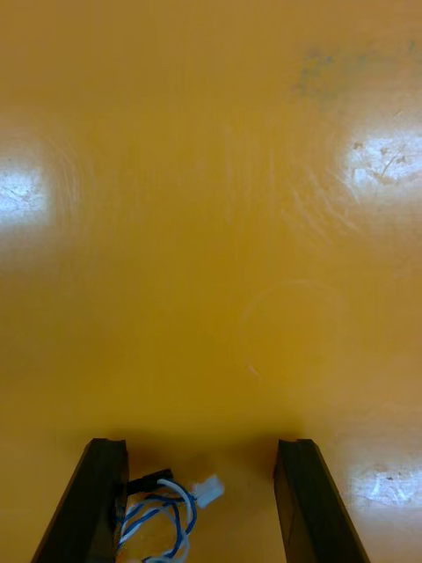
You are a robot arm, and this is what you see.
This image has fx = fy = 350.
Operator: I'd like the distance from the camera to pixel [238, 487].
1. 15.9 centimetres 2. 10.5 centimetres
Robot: 2
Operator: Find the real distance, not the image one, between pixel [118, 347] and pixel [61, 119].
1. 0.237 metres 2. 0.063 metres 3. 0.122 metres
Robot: 2
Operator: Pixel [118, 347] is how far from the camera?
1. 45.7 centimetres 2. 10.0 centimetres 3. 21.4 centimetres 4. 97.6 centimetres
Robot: 2
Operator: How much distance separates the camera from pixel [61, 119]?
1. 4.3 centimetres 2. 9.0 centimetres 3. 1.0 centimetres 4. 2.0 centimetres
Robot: 2
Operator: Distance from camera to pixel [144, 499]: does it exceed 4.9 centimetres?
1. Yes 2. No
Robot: 1
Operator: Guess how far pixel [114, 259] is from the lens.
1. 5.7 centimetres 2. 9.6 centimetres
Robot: 2
